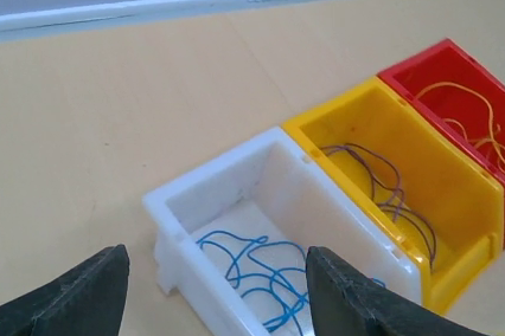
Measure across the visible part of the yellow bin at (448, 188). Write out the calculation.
Actual size ≈ 17.5 cm
Edges: (343, 95), (481, 269)
Apparent size = √((481 - 343)² + (269 - 95)²) = 222 px
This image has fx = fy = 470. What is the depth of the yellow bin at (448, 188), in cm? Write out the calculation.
Depth = focal length · actual size / apparent size = 470 · 17.5 / 222 = 37.0 cm
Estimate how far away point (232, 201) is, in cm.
36.9
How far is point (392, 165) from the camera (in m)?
0.406
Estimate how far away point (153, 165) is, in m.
0.390
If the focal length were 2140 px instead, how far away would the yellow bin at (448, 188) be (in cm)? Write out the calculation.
Depth = focal length · actual size / apparent size = 2140 · 17.5 / 222 = 168.7 cm
